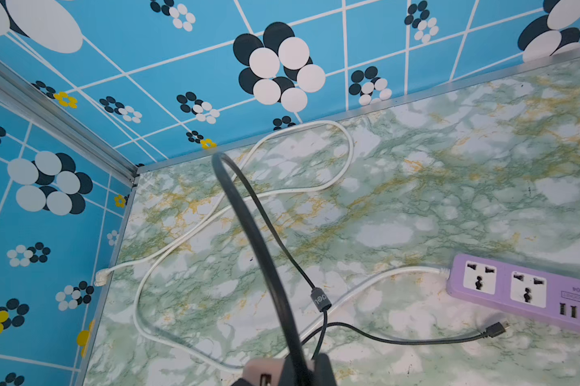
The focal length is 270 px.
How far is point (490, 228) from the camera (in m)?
0.386
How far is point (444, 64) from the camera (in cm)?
51.0
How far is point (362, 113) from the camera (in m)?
0.559
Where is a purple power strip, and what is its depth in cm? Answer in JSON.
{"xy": [576, 304], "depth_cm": 29.9}
